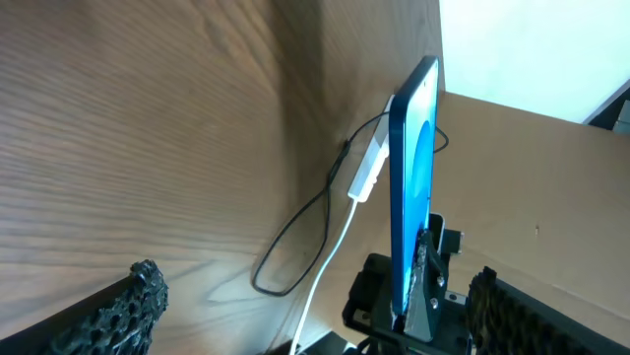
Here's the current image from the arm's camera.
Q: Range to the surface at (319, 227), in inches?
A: 21.4 inches
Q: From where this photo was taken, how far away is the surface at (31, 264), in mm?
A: 187 millimetres
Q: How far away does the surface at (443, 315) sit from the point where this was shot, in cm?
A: 24.4 centimetres
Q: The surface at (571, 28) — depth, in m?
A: 0.545 metres
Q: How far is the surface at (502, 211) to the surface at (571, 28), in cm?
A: 45.8 centimetres
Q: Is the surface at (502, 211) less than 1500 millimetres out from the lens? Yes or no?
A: yes
